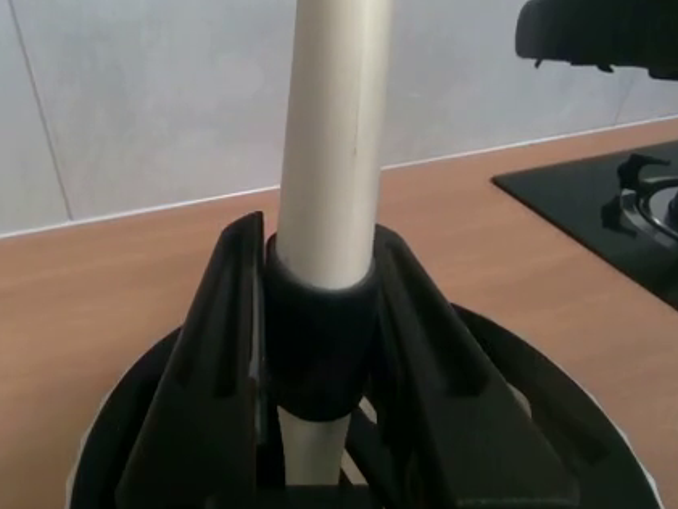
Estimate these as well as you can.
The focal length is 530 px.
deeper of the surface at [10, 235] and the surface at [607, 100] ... The surface at [607, 100]
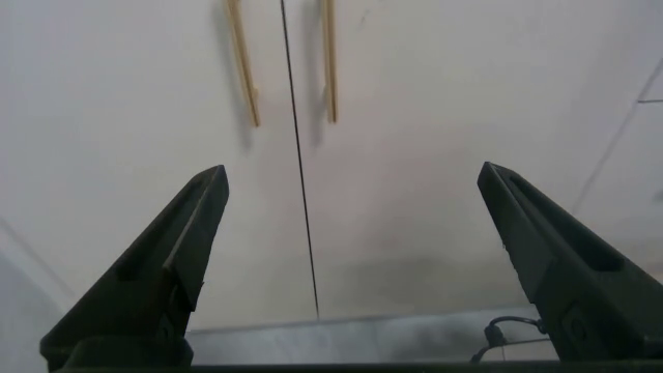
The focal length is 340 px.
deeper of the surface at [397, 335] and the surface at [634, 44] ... The surface at [397, 335]
